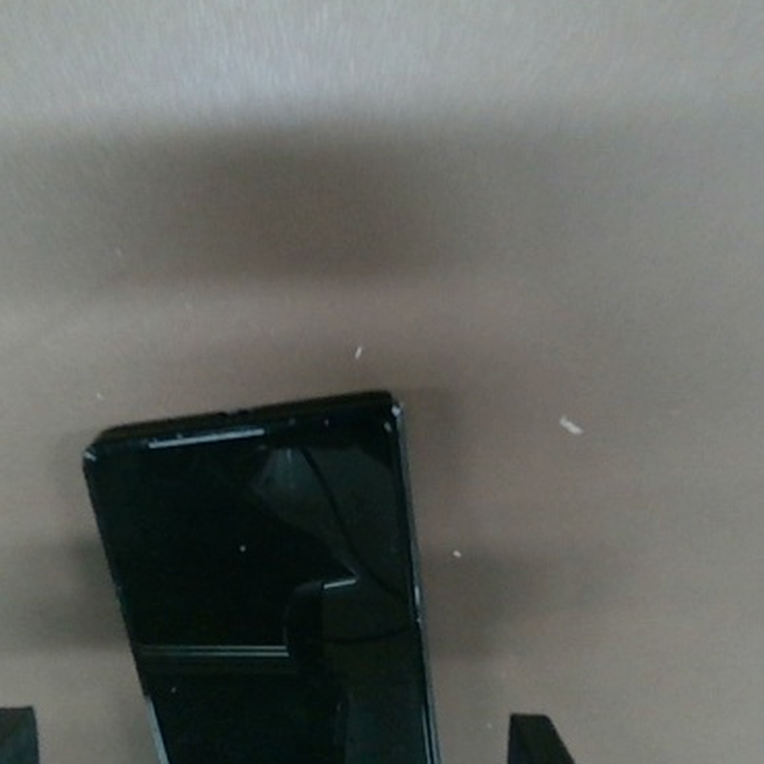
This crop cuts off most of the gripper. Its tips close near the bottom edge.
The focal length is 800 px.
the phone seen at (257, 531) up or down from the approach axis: up
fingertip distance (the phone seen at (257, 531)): 4.3 centimetres
